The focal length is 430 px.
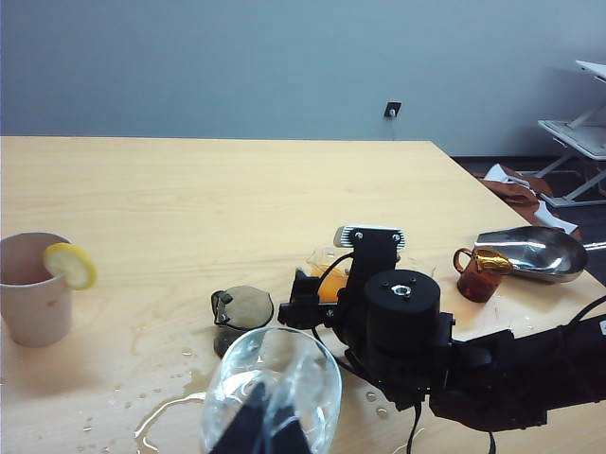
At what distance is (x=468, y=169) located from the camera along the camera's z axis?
2.903 meters

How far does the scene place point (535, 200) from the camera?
98.27 inches

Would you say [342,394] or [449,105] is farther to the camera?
[449,105]

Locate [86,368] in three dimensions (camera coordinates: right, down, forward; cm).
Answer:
(-21.3, 13.3, 41.1)

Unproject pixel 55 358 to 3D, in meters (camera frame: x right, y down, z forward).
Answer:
(-0.243, 0.125, 0.411)

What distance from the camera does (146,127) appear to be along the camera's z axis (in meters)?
1.827

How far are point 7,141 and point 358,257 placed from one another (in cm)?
59.2

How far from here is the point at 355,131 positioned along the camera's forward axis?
93.82 inches

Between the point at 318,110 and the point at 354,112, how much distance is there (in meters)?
0.222

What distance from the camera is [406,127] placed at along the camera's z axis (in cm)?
251.9

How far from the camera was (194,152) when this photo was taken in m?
0.769

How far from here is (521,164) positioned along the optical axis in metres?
3.150

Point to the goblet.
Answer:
[275,387]

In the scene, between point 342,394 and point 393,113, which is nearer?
point 342,394

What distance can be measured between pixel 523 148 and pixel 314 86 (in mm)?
1742

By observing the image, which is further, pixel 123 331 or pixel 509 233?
pixel 509 233

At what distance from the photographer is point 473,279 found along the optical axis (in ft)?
1.992

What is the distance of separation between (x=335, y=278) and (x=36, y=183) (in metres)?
0.440
